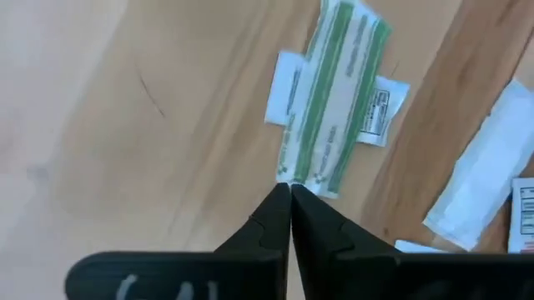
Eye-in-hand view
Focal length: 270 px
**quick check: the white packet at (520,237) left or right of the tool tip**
right

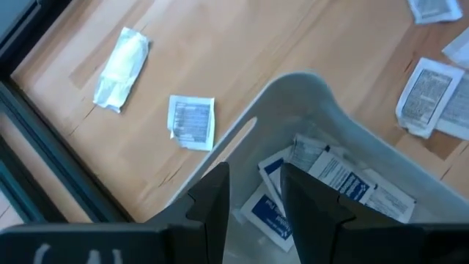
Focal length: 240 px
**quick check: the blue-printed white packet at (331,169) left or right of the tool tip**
right

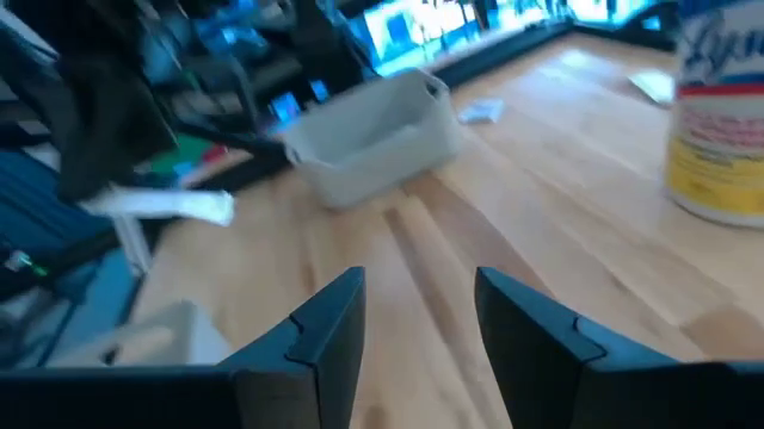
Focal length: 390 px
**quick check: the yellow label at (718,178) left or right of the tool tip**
right

